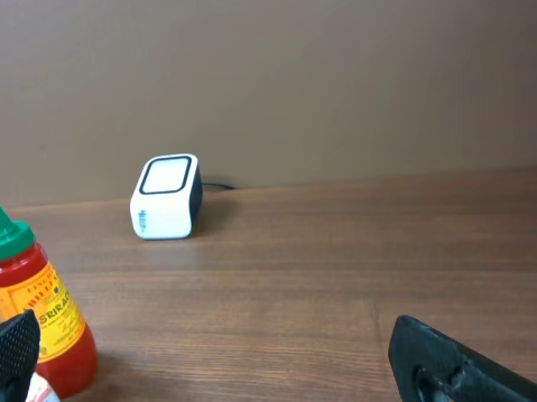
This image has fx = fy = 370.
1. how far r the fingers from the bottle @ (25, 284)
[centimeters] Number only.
22.0
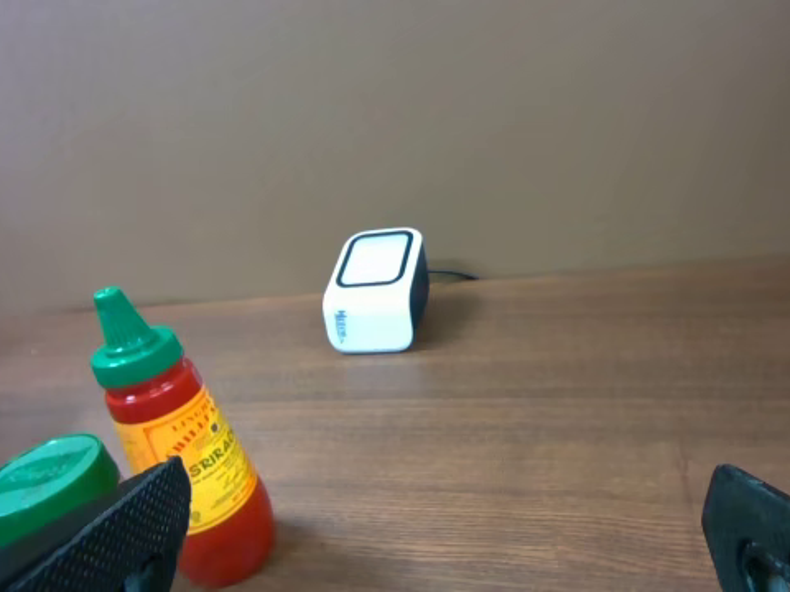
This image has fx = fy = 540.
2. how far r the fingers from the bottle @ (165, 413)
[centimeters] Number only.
21.9
